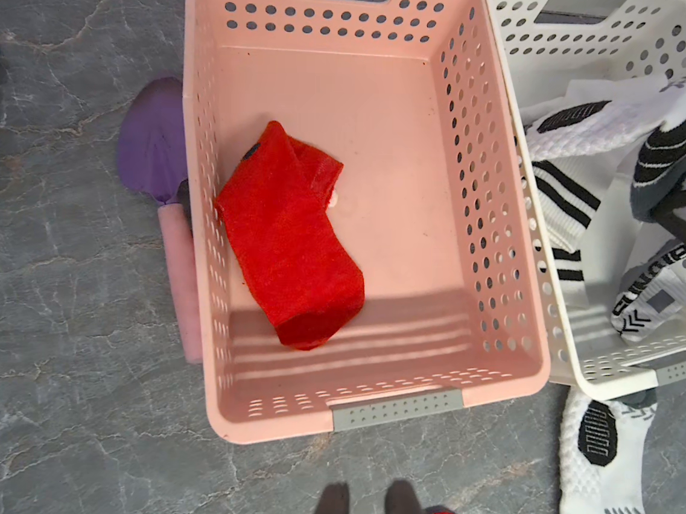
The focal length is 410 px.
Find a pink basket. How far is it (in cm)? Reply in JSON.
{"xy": [376, 79], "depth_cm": 36.1}
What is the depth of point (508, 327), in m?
0.29
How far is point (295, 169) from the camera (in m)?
0.30
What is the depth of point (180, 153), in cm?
28.8
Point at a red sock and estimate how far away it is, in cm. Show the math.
Pixel: (300, 272)
Endpoints: (260, 138), (335, 332)
Size in pixels = √((335 − 260)² + (332 − 138)²) = 208 px
Actual size ≈ 14.4 cm
Distance from the camera = focal length × actual size / size in pixels = 410 × 14.4 / 208 = 28.4 cm
